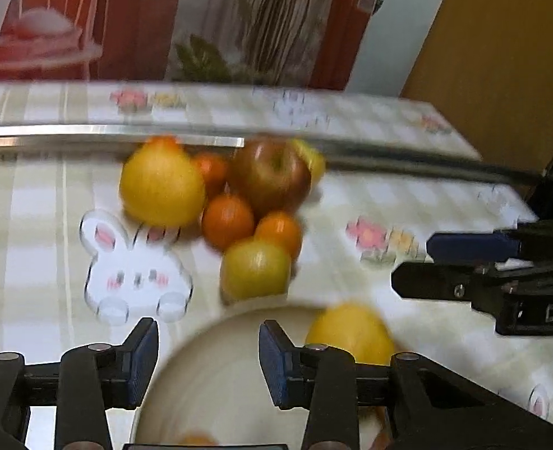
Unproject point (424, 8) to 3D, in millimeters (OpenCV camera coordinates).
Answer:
(441, -601, 1022)

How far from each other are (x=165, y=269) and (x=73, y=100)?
237 millimetres

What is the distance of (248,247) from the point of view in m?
0.26

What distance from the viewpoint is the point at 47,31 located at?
508mm

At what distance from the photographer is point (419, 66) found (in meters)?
0.69

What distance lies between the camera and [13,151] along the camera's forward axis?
0.972 ft

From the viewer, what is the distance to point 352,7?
0.72 meters

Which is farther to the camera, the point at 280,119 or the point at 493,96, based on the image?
the point at 493,96

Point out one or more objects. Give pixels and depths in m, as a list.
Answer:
- plate [214,388]: 0.221 m
- long metal rod [101,135]: 0.323 m

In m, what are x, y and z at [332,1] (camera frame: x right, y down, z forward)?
(0.116, -0.405, 0.692)

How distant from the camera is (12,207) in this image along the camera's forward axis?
26.7 cm

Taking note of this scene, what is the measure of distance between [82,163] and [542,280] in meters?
0.33

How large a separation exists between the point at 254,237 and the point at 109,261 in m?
0.10

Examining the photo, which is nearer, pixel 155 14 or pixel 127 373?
pixel 127 373

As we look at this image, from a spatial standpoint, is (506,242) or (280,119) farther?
(280,119)

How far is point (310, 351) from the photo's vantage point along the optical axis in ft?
0.37

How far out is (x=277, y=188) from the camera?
303mm

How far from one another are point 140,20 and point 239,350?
0.55 metres
